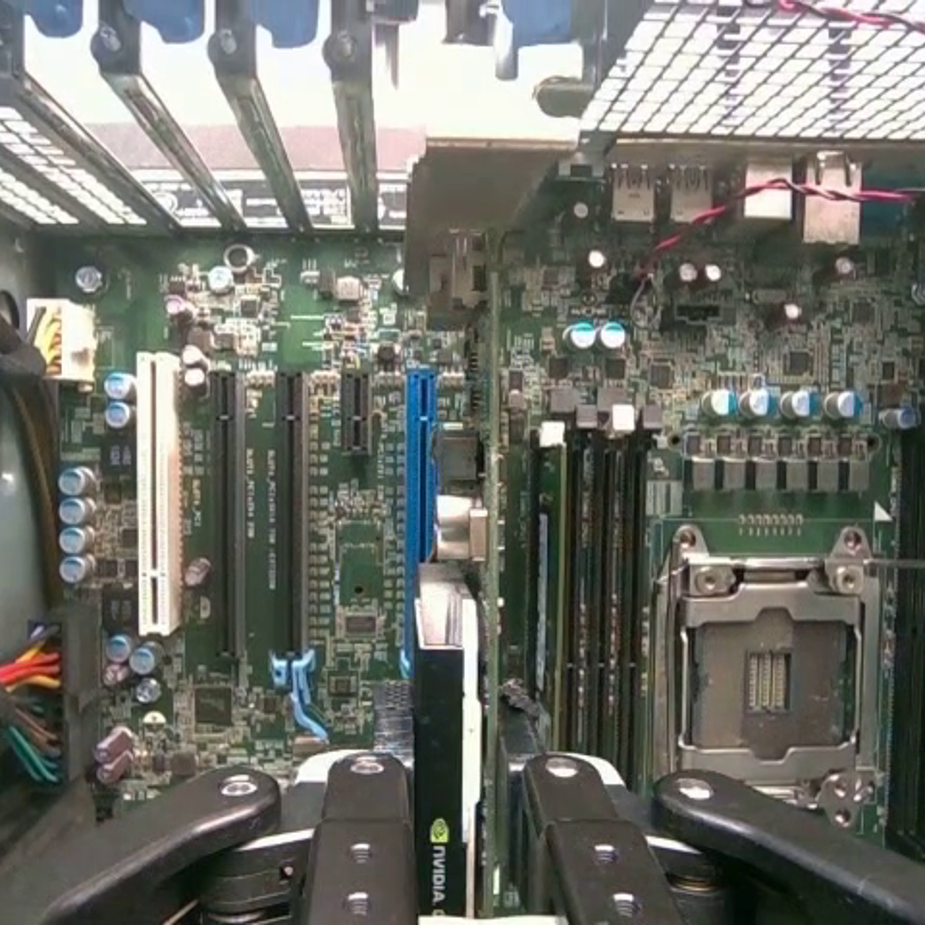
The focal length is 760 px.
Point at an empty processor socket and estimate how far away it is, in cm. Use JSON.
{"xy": [767, 673], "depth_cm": 25.0}
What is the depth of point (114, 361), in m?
0.240
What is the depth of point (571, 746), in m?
0.247
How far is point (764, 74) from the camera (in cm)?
16.9
